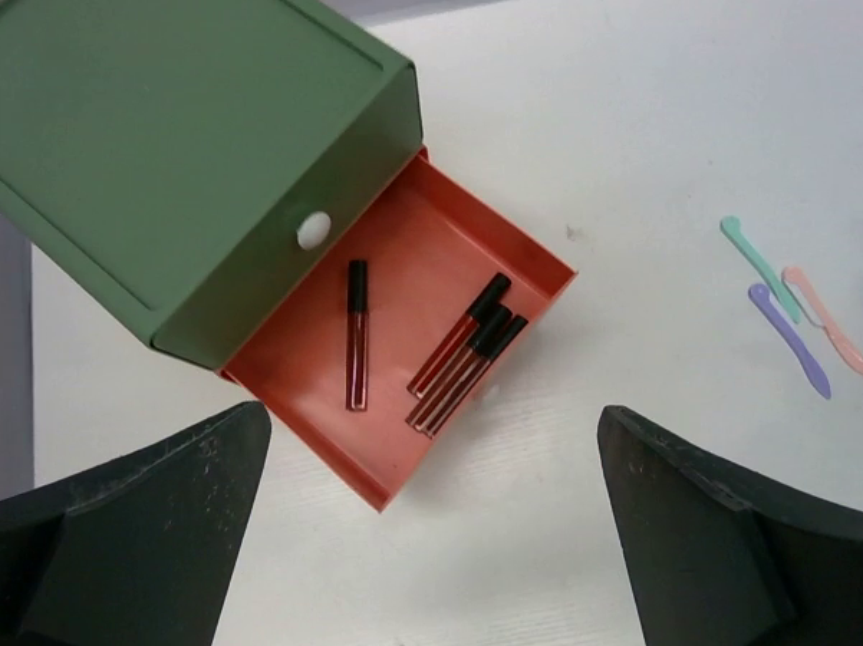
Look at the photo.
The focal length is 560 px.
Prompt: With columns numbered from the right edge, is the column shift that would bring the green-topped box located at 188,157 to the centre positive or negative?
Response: negative

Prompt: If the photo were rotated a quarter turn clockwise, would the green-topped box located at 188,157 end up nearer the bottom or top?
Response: top

